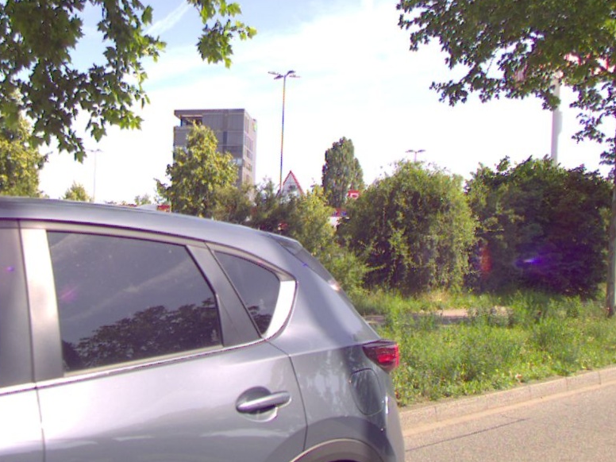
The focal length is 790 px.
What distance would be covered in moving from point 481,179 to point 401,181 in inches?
220

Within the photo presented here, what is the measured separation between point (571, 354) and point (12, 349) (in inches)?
345

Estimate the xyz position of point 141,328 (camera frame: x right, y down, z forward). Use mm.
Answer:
(-690, 388, 3191)

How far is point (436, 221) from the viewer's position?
2391 centimetres

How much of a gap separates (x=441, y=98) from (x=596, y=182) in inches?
677

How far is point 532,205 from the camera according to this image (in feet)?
99.5

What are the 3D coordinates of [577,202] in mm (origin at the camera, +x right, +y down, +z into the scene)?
(9199, -907, 30016)

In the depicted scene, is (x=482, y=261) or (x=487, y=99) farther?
(x=482, y=261)

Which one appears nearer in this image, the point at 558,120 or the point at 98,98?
the point at 98,98

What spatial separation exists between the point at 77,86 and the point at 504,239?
21.6m

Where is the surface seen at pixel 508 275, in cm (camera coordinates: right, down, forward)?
(687, 154, 2967)

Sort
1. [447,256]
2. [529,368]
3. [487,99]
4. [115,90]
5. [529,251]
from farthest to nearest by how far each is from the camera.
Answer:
[529,251], [447,256], [487,99], [529,368], [115,90]

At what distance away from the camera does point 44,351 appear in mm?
3536

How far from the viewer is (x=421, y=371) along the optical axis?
8807 millimetres

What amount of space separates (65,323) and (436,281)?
70.1 feet

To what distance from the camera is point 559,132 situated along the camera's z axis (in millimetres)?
81186

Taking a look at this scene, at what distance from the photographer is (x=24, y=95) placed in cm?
815

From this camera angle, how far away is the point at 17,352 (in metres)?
3.45

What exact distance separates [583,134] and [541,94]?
1.79 meters

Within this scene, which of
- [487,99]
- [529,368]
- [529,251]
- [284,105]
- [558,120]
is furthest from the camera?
[558,120]

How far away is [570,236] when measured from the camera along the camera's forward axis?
102 feet

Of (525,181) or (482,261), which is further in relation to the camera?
(525,181)

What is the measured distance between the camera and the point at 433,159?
2361 centimetres
